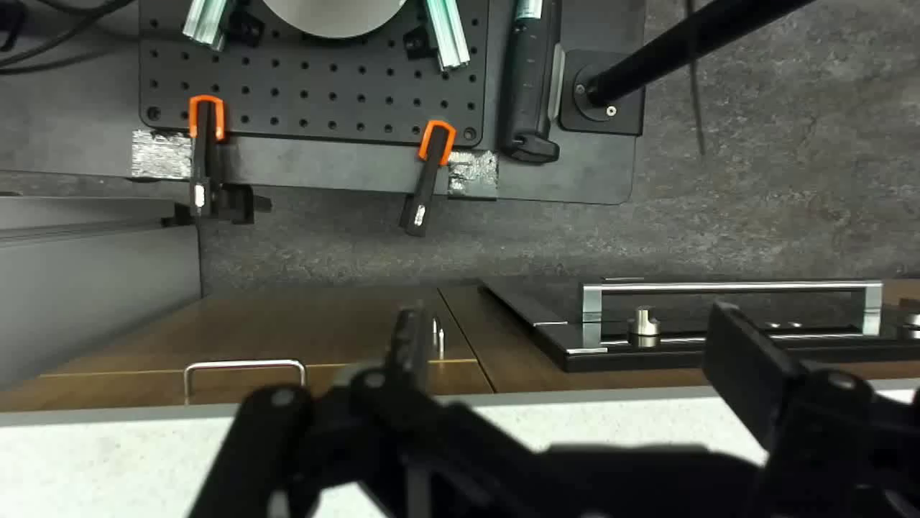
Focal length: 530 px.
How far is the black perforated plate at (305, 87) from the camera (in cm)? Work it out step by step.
True span ≈ 31.1 cm
Edges: (140, 73), (484, 73)
Span in the image = 484 − 140 = 344 px
Depth = focal length × true span / span in the image = 530 × 31.1 / 344 = 47.9 cm
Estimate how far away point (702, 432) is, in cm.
41.9
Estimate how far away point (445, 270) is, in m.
1.229
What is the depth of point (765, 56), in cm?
122.7
